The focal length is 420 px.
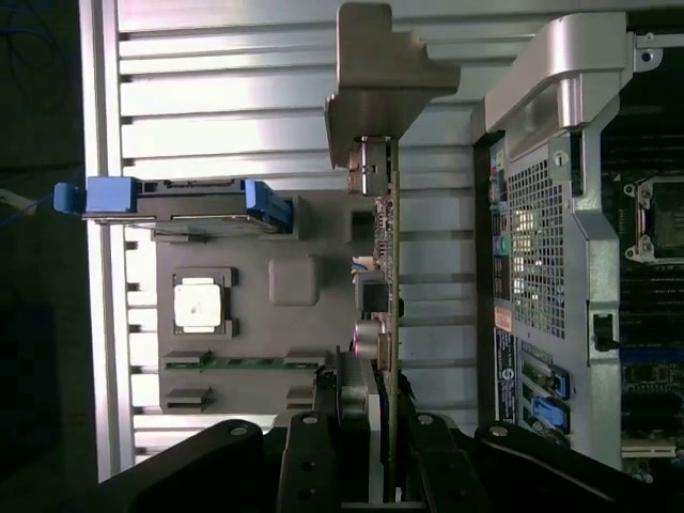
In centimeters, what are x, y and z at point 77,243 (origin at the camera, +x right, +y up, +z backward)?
(-84.9, 5.9, -134.2)

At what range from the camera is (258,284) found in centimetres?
39.2

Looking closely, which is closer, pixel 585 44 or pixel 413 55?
pixel 413 55

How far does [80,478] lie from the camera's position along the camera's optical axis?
1358 mm

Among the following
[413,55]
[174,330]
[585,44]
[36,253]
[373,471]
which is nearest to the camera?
[413,55]

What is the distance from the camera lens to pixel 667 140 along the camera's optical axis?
1.184 ft

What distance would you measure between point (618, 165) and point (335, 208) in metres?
0.252

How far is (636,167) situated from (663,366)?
17.7 centimetres

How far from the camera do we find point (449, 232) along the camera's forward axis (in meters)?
0.391

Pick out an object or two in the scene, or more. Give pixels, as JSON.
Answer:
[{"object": "dull silver bracket", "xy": [378, 87]}]

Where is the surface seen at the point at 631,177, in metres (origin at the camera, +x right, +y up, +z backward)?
(0.253, 0.073, -0.364)

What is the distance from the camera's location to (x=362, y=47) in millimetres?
89

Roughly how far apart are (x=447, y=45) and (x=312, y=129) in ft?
0.478

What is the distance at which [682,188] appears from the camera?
36.2 cm

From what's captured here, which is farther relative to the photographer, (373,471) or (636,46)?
(636,46)

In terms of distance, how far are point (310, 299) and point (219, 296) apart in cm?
15.8

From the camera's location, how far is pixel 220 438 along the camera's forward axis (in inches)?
3.73

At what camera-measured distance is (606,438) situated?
0.729ft
